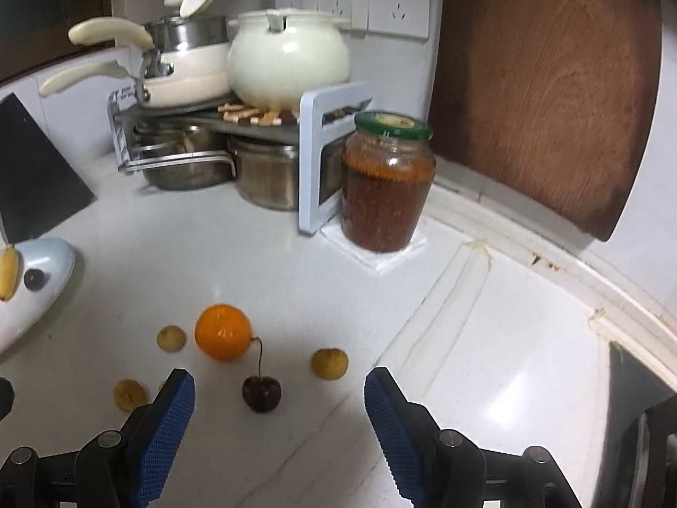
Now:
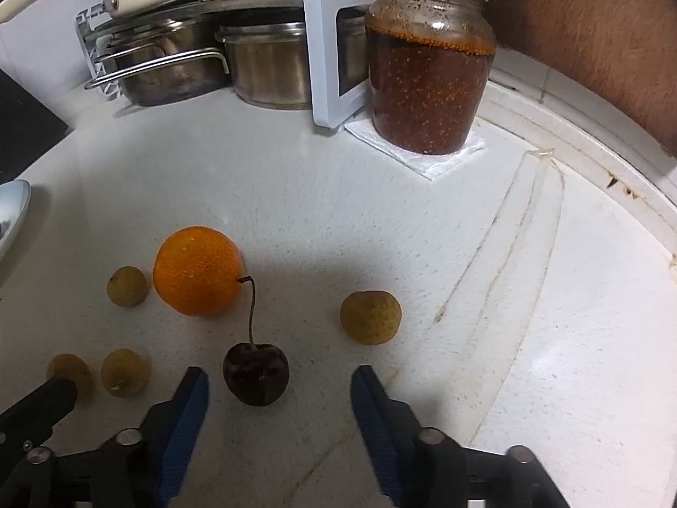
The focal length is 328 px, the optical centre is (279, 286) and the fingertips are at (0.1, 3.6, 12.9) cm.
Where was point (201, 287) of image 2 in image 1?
[229, 342]
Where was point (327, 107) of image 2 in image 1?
[310, 218]
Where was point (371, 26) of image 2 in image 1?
[345, 161]
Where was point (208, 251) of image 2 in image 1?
[234, 320]
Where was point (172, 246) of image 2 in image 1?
[209, 315]
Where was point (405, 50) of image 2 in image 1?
[366, 181]
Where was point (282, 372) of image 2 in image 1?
[277, 392]
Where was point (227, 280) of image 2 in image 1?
[245, 339]
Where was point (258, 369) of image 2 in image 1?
[263, 389]
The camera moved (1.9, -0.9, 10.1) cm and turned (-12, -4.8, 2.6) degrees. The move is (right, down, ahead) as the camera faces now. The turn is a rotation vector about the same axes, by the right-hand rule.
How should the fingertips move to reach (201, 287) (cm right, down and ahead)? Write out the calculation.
In image 1: (229, 342)
Lens distortion: small
Without the rotation = (229, 342) rotated by (12, 4.8, -2.6) degrees = (258, 274)
Parallax in x = 258 − 201 = 57 px
Pixels from centre = 258 − 279 = -21 px
Depth = (focal length × move right − pixels from centre × move ahead) / parallax = (328 × 1.9 − (-21) × 10.1) / 57 = (623.2 − (-212.1)) / 57 = 835.3 / 57 = 14.7 cm
Right of the camera = (x − centre x) × depth / focal length = (201 − 279) × 14.7 / 328 = -3.5 cm
Down from the camera = (y − centre y) × depth / focal length = (287 − 286) × 14.7 / 328 = 0.0 cm
Offset = (right, down, depth) − fingertips = (-3.5, 0.0, 14.7) − (0.1, 3.6, 12.9) = (-3.6, -3.6, 1.8) cm
Is that point where the fingertips would close? no
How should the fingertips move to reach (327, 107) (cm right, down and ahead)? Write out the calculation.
In image 1: (310, 218)
Lens distortion: too large to triangulate
Depth by eye ≈ 22.5 cm
Right of the camera ≈ 3.8 cm
Down from the camera ≈ -13.9 cm
Offset = (right, down, depth) − fingertips = (3.8, -13.9, 22.5) − (0.1, 3.6, 12.9) = (3.7, -17.5, 9.6) cm
Is that point where the fingertips would close? no
